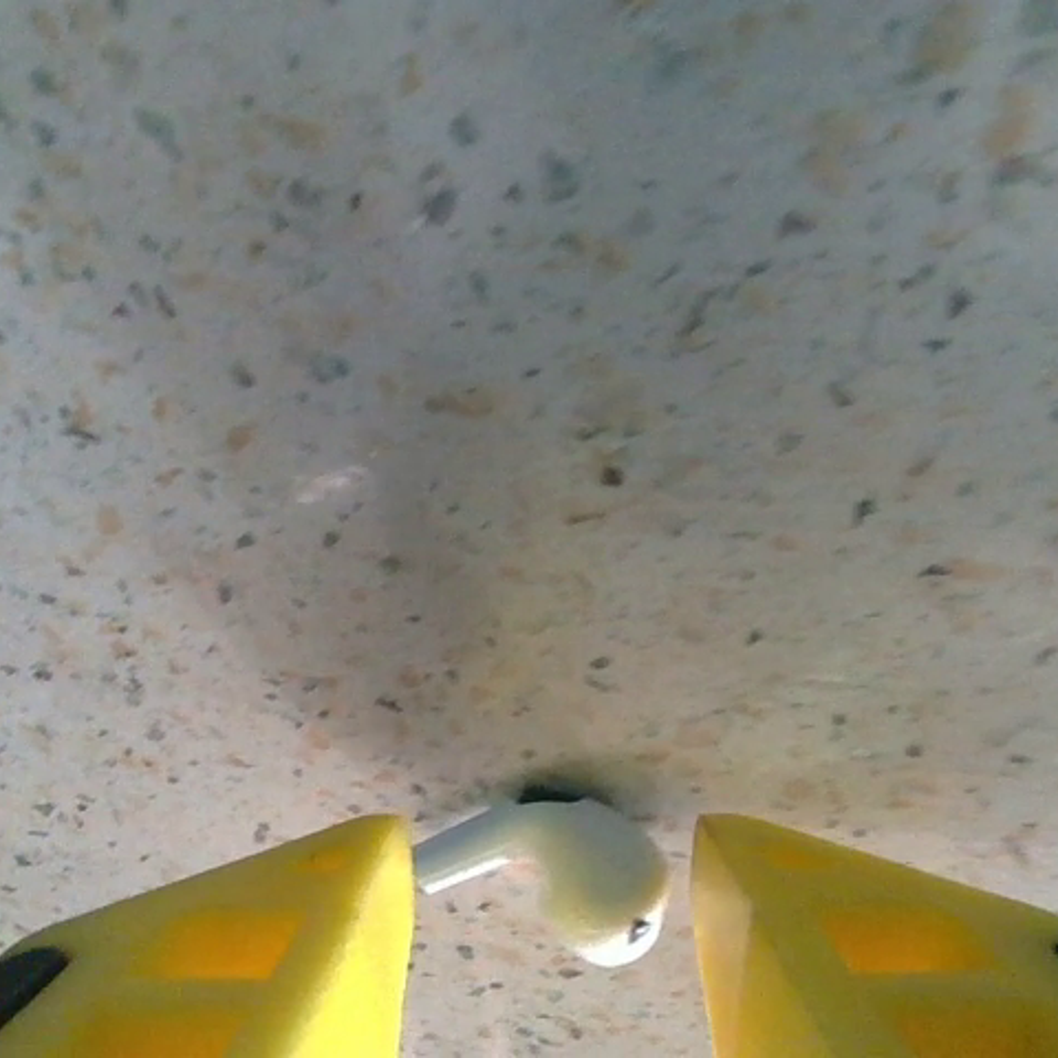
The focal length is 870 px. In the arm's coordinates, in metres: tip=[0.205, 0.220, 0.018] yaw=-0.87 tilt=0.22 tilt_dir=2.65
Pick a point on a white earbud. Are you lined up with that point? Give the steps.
White earbud: pixel (607, 871)
Going straight down, the gripper lands at: (555, 843)
Offset right in the picture: about 0.005 m
Offset up in the picture: about -0.002 m
Picture right, in the arm's axes = (cos(yaw), sin(yaw)) = (cos(-0.87), sin(-0.87)) = (0.645, -0.764)
Picture up, in the arm's axes = (-sin(yaw), cos(yaw)) = (0.764, 0.645)
Move = offset right * picture right + offset up * picture up = 0.005 * (0.645, -0.764) + (-0.002) * (0.764, 0.645) = (0.002, -0.005) m
New position = tip + move = (0.205, 0.220) + (0.002, -0.005) = (0.207, 0.215) m
Length of the move = sqrt(0.002^2 + (-0.005)^2) = 0.005 m
Lined up (within 0.02 m)? 0.005 < 0.02, so yes
